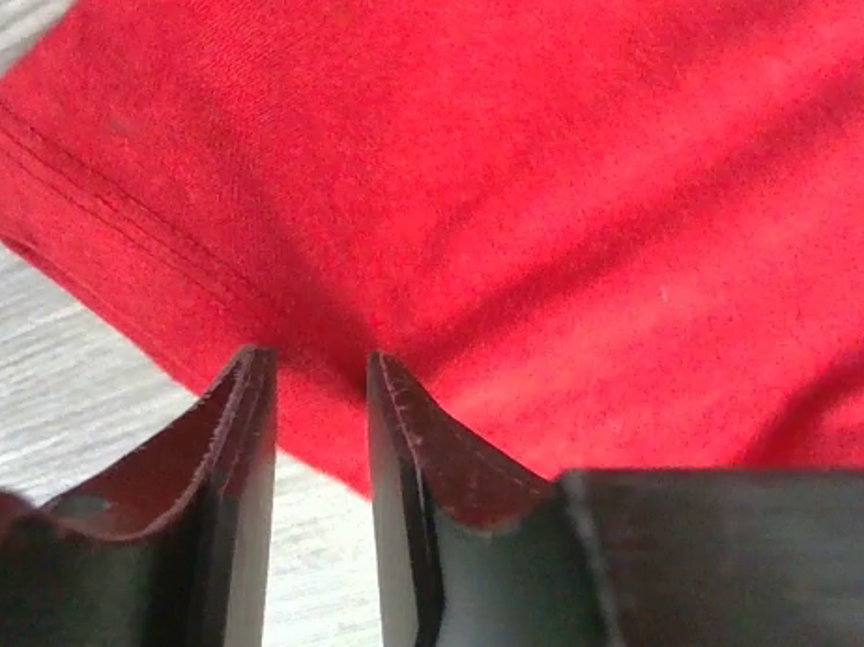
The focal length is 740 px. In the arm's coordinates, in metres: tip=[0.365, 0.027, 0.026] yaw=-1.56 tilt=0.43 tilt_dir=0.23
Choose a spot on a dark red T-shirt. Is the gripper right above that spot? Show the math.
Dark red T-shirt: pixel (545, 111)
Going straight down, the gripper lands at: (324, 340)
Gap right in the image ≈ 0.041 m
Gap up in the image ≈ 0.051 m
Image right, in the arm's axes = (cos(yaw), sin(yaw)) = (cos(-1.56), sin(-1.56)) = (0.011, -1.000)
Image up, in the arm's axes = (-sin(yaw), cos(yaw)) = (1.000, 0.011)
Move = gap right · image right + gap up · image up = 0.041 · (0.011, -1.000) + 0.051 · (1.000, 0.011) = (0.051, -0.040) m
New position = tip + move = (0.365, 0.027) + (0.051, -0.040) = (0.416, -0.013) m
Length of the move = √(0.051² + (-0.040)²) = 0.065 m
Lined up (within 0.02 m)? 0.065 ≥ 0.02, so no
